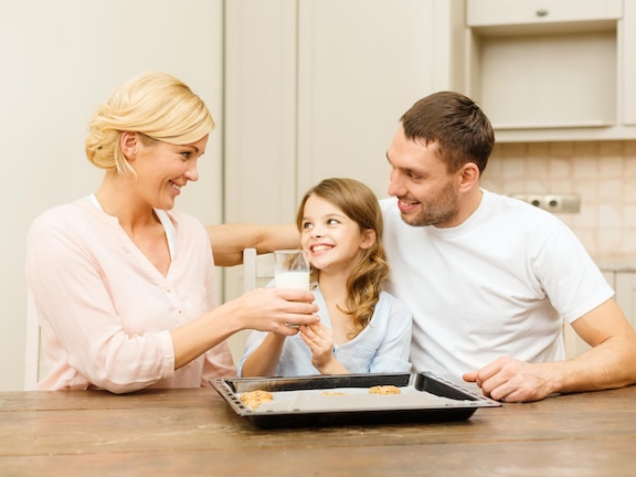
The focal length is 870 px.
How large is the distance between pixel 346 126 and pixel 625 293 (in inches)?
54.4

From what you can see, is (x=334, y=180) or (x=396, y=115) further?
(x=396, y=115)

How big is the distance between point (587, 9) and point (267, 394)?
9.76 ft

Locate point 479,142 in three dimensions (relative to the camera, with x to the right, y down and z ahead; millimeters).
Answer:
(402, -237, 2164)

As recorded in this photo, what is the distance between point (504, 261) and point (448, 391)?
1.87 ft

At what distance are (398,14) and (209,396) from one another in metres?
2.50

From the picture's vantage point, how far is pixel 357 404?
4.85 ft

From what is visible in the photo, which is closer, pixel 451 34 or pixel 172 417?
pixel 172 417

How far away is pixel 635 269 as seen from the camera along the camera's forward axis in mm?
3646

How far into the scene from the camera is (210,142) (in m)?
3.89

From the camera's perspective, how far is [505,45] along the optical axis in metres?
4.27

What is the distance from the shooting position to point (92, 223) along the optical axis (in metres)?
1.91

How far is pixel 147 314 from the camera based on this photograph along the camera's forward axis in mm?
1897

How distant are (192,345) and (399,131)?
0.78m

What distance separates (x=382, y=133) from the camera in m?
3.75

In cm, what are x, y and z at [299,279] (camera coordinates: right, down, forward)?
(-3, 8, 167)

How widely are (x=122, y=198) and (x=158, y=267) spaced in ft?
0.59

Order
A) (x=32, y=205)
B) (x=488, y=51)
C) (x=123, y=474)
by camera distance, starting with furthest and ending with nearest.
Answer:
(x=488, y=51)
(x=32, y=205)
(x=123, y=474)

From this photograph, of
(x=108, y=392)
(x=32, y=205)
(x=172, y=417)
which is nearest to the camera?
(x=172, y=417)

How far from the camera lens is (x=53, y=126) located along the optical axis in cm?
281

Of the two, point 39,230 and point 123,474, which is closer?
point 123,474

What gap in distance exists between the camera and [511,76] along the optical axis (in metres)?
4.27

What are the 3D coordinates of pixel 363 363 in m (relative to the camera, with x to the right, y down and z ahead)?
(0.11, 0.29, 2.02)
